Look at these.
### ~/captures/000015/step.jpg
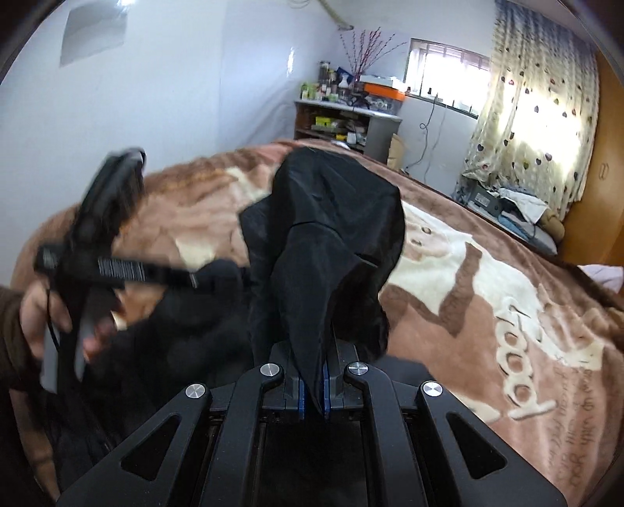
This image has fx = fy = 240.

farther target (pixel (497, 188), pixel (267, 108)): Pixel (267, 108).
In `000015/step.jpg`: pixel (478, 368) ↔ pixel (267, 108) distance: 1893 mm.
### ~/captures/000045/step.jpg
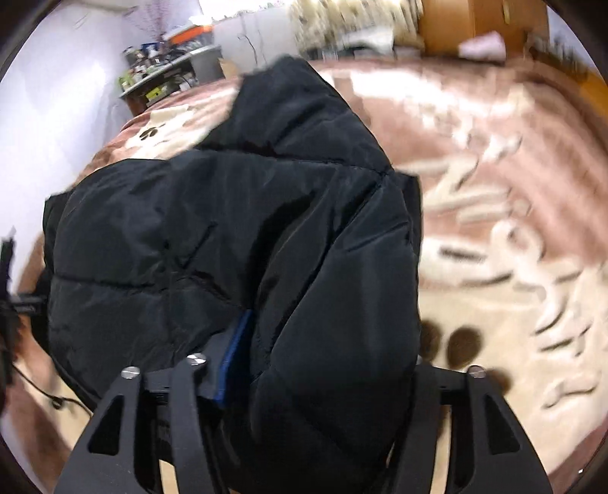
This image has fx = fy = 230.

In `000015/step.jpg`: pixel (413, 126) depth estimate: 1511 mm.
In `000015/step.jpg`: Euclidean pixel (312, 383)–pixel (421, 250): 550 mm.
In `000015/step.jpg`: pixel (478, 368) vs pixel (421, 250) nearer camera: Pixel (478, 368).
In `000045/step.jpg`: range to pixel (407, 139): 308 mm.
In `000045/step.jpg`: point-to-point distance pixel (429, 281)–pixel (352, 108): 384 mm.
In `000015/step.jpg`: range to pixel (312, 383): 76 mm.
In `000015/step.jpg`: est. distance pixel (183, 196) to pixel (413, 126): 1709 mm.
